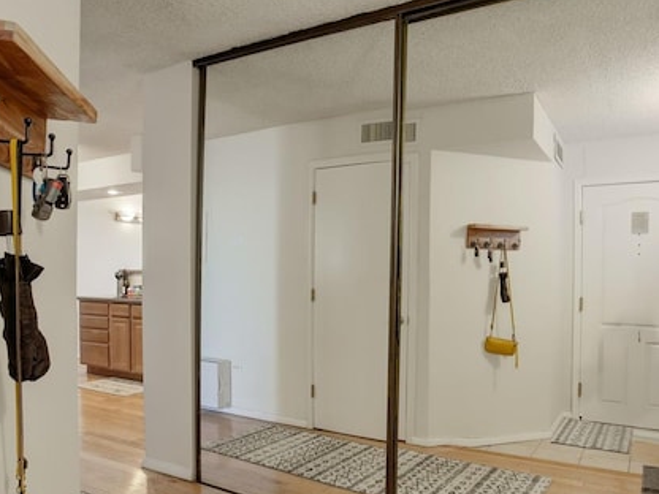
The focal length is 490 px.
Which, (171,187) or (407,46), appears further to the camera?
(171,187)

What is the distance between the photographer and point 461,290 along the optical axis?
319 centimetres

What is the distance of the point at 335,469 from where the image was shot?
115 inches

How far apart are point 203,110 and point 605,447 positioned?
10.6 ft

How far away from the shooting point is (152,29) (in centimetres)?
272

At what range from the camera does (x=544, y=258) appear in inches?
120

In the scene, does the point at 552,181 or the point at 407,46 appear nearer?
the point at 407,46

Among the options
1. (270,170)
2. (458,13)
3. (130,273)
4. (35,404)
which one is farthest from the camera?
(130,273)

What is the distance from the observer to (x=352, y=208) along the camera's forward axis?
11.1 ft

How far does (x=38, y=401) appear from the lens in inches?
51.4

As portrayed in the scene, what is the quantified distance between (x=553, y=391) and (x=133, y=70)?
336 centimetres

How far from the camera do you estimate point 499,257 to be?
3193 millimetres

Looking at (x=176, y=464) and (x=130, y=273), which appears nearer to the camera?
(x=176, y=464)

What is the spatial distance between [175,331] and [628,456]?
2.85 meters

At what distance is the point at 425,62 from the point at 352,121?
2.22ft

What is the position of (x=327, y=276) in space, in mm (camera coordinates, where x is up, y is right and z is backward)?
(-215, -6, -3460)

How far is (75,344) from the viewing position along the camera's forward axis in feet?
4.76

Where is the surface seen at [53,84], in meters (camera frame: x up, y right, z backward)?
(0.34, -0.57, -1.10)

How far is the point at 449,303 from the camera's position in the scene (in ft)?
10.5

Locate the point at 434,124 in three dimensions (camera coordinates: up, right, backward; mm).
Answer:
(792, 695, -3171)

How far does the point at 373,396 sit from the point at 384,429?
23 centimetres

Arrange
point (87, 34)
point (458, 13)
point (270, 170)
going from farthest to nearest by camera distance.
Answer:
point (270, 170), point (87, 34), point (458, 13)

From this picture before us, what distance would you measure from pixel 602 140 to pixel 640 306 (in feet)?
3.38
